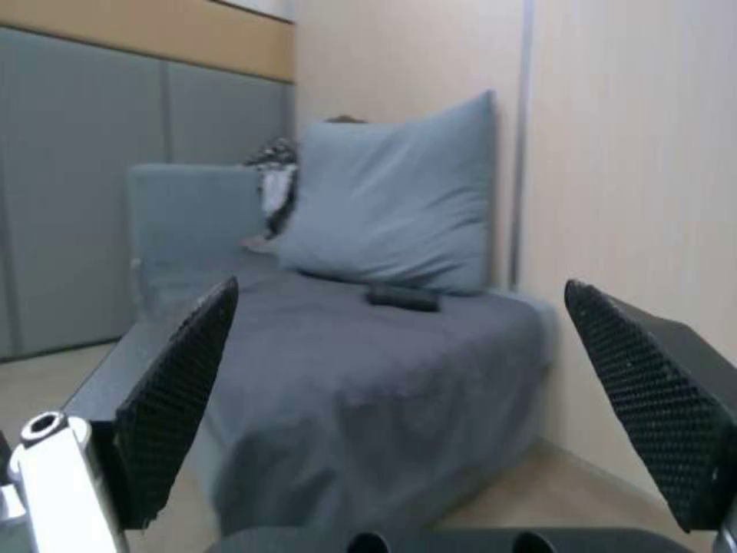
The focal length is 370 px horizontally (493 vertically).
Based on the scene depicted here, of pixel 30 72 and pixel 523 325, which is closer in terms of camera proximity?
pixel 523 325

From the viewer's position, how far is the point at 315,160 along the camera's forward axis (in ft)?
3.968

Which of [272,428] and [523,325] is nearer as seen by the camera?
[272,428]

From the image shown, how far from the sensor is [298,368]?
0.562m

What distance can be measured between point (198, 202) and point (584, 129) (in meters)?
1.349

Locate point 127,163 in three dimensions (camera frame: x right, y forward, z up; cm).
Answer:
(-94.7, 146.7, 33.7)

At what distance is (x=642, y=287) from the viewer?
0.802 meters

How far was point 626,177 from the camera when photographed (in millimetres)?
806

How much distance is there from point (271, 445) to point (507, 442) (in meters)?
0.553

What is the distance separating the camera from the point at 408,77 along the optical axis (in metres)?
1.254

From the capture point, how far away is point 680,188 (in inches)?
29.03

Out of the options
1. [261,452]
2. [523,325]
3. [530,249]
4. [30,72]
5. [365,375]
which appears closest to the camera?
[261,452]

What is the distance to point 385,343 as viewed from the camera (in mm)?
669

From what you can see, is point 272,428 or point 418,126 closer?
point 272,428

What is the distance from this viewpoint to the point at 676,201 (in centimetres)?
74.4

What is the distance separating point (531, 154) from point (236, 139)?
127.3 centimetres

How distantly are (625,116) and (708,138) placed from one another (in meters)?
0.145

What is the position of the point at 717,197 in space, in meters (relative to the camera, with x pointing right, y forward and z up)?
(0.650, 0.697, 0.114)

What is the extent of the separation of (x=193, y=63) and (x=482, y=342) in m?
1.474

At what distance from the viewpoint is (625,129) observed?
79.8cm

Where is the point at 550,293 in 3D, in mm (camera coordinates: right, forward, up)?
(463, 955, -28)

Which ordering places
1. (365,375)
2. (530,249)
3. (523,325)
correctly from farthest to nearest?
(530,249) → (523,325) → (365,375)

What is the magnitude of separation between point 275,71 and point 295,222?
828mm
